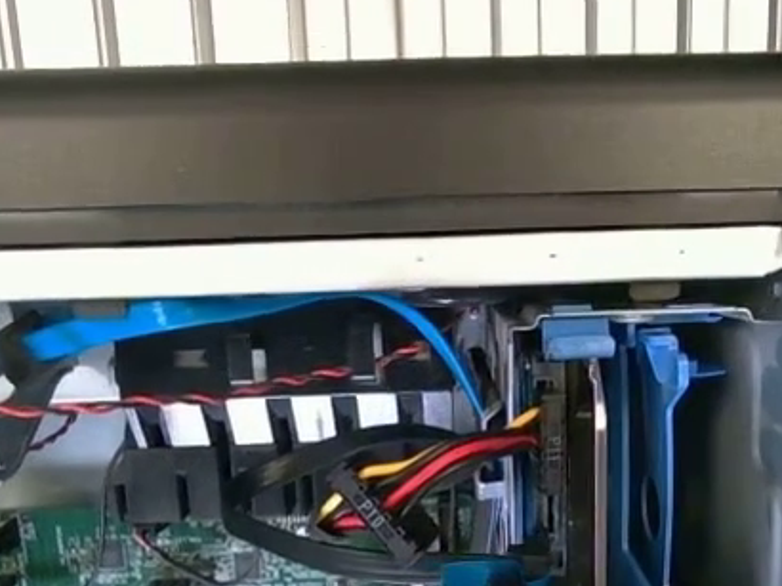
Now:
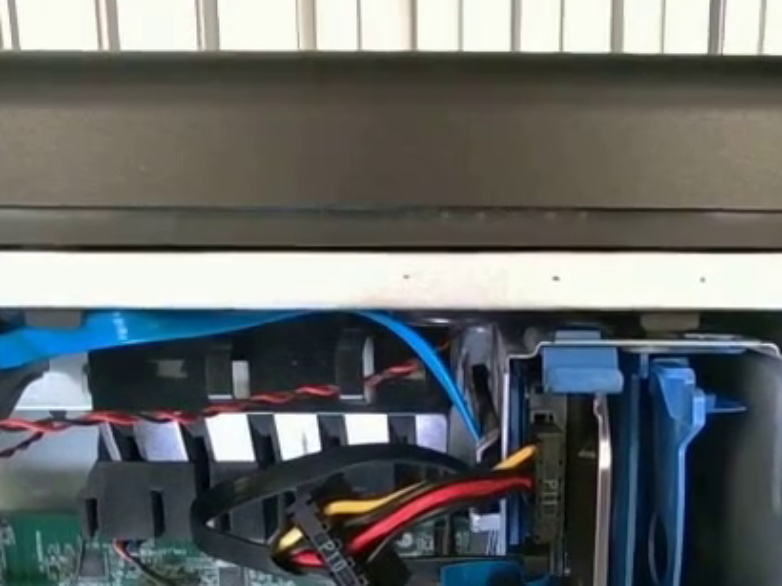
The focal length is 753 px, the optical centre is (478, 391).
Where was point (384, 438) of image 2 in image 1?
[393, 417]
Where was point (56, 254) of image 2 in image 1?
[104, 250]
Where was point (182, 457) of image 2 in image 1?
[204, 441]
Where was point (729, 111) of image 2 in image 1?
[699, 103]
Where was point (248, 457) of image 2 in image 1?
[267, 439]
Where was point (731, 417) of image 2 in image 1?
[712, 380]
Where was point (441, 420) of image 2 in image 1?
[447, 397]
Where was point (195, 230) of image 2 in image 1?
[230, 223]
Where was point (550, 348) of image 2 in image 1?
[548, 320]
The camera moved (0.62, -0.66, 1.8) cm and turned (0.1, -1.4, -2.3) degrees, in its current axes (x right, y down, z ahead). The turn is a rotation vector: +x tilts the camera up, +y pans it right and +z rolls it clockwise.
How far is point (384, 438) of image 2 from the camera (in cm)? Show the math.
Same point in image 1: (393, 417)
Lens distortion: small
Corrected for the turn = (393, 417) rotated by (-0.1, 1.4, 2.3) degrees = (411, 415)
Disparity in x = 411 − 384 = 27 px
Pixels from centre = 411 − 478 = -67 px
Depth = (focal length × move right − pixels from centre × move ahead) / disparity = (753 × 0.62 − (-67) × 1.8) / 27 = (466.86 − (-120.6)) / 27 = 587.46 / 27 = 21.8 cm
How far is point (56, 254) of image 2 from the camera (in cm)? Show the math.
Same point in image 1: (104, 250)
Lens distortion: small
Corrected for the turn = (104, 250) rotated by (-0.1, 1.4, 2.3) degrees = (133, 239)
Disparity in x = 133 − 56 = 77 px
Pixels from centre = 133 − 478 = -345 px
Depth = (focal length × move right − pixels from centre × move ahead) / disparity = (753 × 0.62 − (-345) × 1.8) / 77 = (466.86 − (-621)) / 77 = 1087.86 / 77 = 14.1 cm
